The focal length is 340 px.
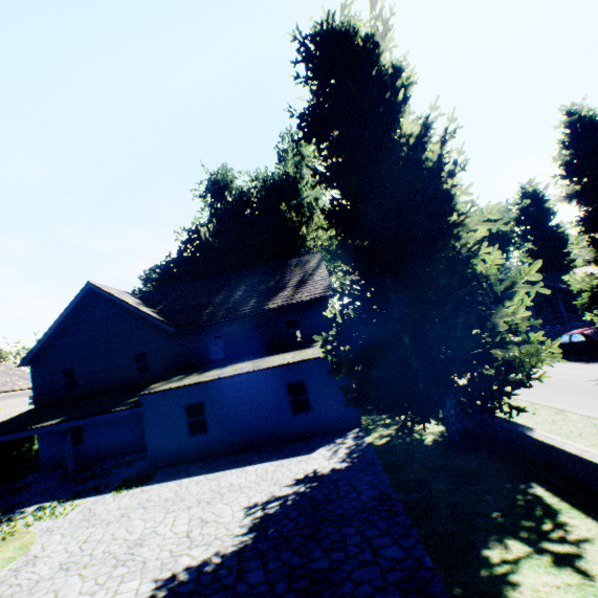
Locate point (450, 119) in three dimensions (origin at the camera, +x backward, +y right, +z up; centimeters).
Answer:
(-1157, 508, 598)

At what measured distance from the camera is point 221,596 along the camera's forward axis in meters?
5.50

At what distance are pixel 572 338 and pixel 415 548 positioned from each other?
68.6 feet

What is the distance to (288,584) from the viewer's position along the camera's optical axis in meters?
5.46

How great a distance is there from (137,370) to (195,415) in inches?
309

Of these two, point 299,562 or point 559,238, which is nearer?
point 299,562

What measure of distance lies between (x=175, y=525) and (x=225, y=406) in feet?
23.3

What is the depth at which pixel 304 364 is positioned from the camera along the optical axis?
51.5 feet

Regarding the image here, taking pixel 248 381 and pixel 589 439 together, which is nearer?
pixel 589 439

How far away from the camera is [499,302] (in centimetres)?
956

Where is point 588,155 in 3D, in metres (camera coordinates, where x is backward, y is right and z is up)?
(-22.62, 18.83, 9.31)

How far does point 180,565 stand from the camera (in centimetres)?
670

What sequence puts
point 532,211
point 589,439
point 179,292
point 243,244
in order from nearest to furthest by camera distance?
point 589,439, point 179,292, point 243,244, point 532,211

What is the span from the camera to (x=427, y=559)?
5421 mm

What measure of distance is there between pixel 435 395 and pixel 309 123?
10.2 meters

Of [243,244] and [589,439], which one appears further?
[243,244]

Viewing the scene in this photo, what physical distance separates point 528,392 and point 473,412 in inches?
267

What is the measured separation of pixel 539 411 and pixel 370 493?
7492 millimetres

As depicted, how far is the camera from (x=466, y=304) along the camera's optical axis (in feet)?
31.5

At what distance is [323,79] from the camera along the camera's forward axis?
12.4 meters

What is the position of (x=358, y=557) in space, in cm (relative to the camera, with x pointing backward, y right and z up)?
(-582, 105, -460)

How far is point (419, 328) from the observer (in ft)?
33.3

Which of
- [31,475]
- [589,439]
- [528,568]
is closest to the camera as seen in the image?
[528,568]
